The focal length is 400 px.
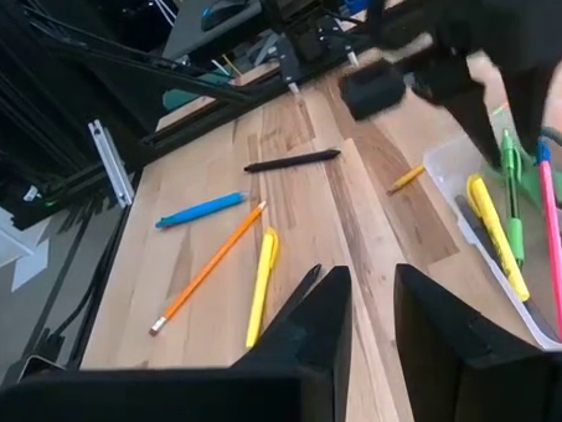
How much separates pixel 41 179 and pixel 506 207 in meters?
0.84

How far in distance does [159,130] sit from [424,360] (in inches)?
31.42

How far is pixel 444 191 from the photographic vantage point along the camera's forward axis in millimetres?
340

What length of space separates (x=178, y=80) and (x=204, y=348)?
0.46 meters

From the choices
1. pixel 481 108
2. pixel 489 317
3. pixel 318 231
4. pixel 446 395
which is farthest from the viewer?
pixel 318 231

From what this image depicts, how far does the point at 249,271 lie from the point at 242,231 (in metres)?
0.06

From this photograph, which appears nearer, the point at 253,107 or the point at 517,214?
the point at 517,214

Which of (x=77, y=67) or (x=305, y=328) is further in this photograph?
(x=77, y=67)

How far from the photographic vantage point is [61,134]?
2919 mm

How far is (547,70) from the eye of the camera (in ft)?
0.68

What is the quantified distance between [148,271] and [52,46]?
14.68 inches

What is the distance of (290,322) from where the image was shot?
71 mm

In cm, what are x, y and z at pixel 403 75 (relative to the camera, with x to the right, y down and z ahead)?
(7.0, -7.7, 22.1)

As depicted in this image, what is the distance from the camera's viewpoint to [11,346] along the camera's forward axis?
243.9cm

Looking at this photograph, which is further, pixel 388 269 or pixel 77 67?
pixel 77 67

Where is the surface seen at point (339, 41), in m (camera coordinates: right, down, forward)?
(0.098, -0.282, 0.660)

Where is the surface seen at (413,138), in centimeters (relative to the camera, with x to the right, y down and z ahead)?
(14.9, -8.1, 43.5)

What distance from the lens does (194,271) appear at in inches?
18.44

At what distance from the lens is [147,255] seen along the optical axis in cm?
54.3

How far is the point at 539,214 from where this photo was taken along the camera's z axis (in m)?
0.29

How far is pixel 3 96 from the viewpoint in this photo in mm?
2661

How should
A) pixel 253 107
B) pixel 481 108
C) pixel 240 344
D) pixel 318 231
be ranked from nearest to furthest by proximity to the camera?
pixel 481 108 < pixel 240 344 < pixel 318 231 < pixel 253 107

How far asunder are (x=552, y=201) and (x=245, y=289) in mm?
284
